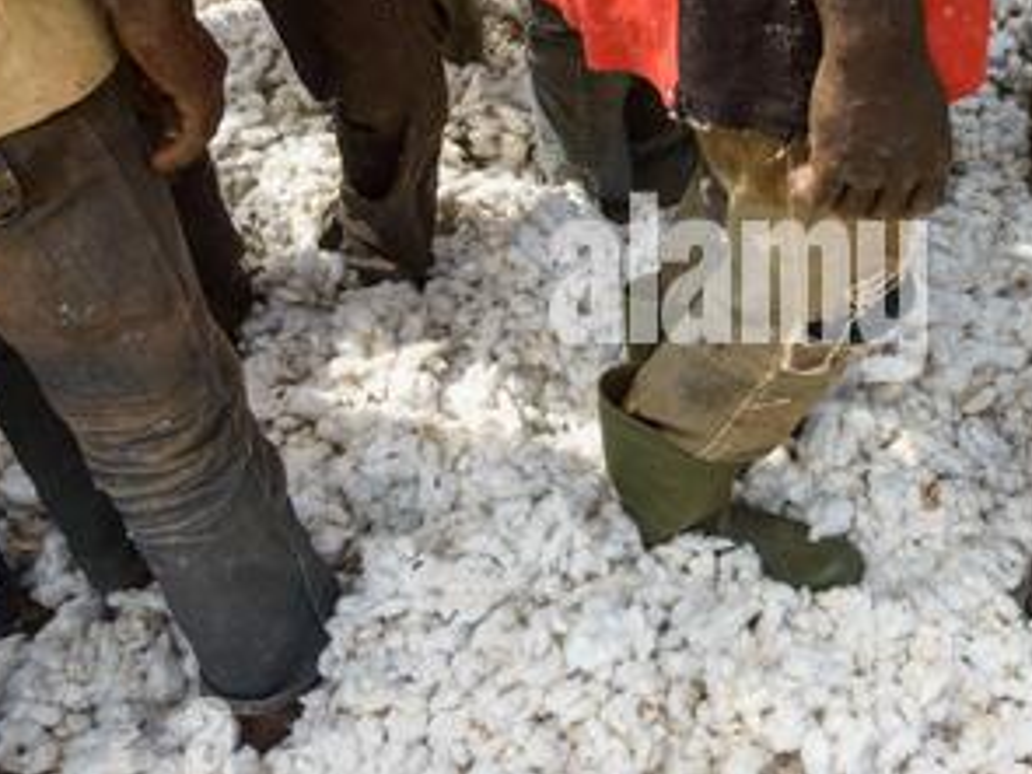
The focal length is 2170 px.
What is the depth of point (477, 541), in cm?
247.6
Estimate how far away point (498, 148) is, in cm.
298.5
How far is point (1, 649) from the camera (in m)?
2.39
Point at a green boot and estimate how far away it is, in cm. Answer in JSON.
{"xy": [708, 499], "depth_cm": 239.9}
